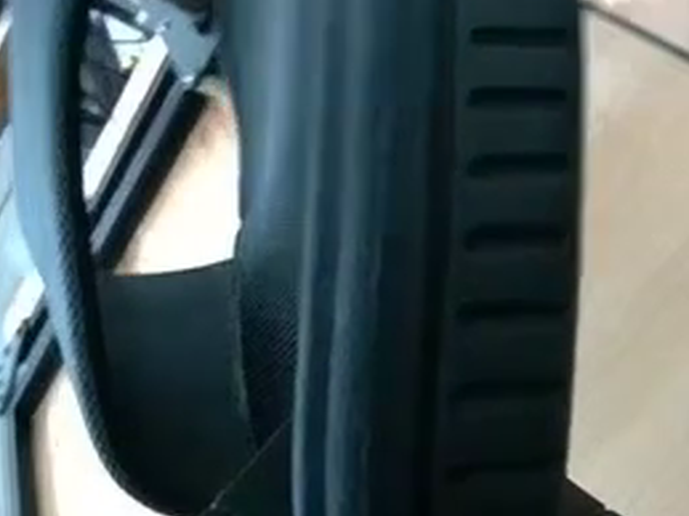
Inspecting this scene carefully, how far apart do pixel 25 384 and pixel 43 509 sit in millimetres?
118

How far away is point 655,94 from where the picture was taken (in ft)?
0.939

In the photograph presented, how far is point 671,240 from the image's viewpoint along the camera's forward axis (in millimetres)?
262

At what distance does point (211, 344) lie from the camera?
0.142m

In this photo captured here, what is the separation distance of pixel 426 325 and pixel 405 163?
0.037ft

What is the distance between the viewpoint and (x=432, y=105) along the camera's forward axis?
61mm

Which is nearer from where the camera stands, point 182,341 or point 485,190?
point 485,190

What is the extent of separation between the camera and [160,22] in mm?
636

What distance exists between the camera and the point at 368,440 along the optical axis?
5.8cm

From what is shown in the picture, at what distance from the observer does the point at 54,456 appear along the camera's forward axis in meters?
0.614

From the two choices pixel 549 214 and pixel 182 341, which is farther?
pixel 182 341

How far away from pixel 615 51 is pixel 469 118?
0.267 m

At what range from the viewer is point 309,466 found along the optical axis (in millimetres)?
60

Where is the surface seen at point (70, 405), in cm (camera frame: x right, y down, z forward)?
(-20.1, 10.8, 62.1)

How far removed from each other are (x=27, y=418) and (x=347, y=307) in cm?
68.3

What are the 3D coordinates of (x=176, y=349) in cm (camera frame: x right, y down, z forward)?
(-2.8, 1.5, 14.0)

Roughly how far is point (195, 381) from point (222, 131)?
441 millimetres

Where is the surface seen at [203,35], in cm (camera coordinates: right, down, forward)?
(-9.5, -14.9, 58.3)

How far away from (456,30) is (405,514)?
0.111 ft

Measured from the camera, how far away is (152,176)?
628 millimetres
